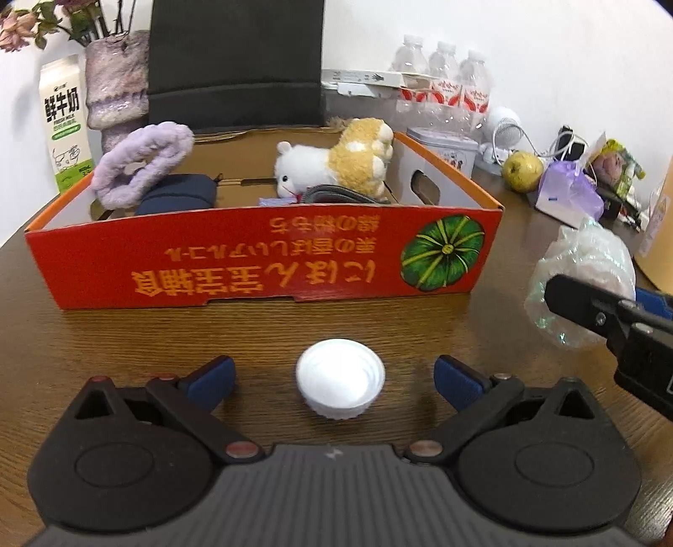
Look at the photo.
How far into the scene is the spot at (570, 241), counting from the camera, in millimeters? The spot at (570, 241) sits 119mm from the camera.
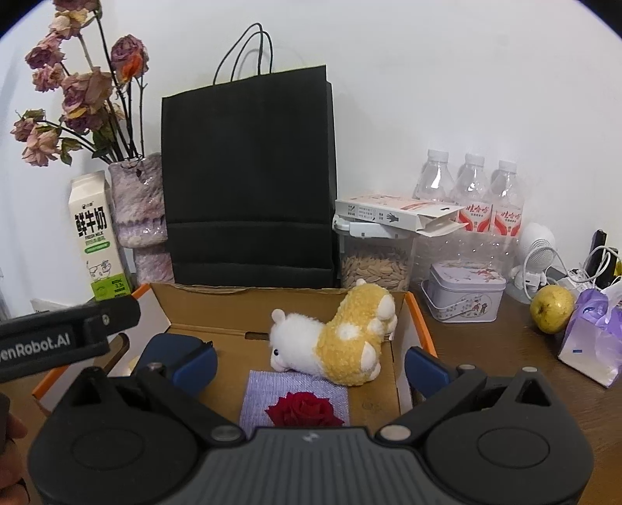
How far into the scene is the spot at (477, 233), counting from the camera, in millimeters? The spot at (477, 233) sits 389mm from the camera.
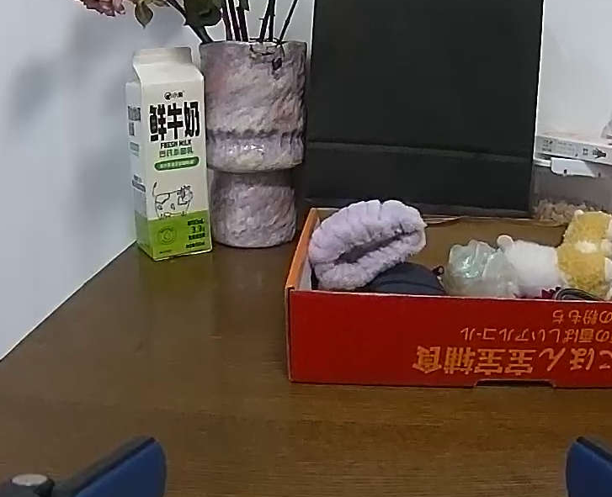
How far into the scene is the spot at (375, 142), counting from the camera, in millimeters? The spot at (375, 142) sits 690mm from the camera.
